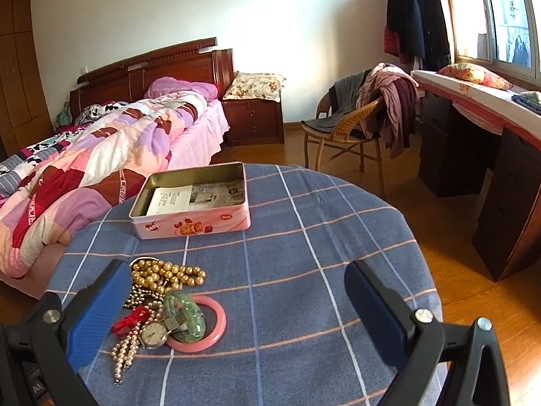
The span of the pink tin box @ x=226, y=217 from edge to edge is 21.2 centimeters.
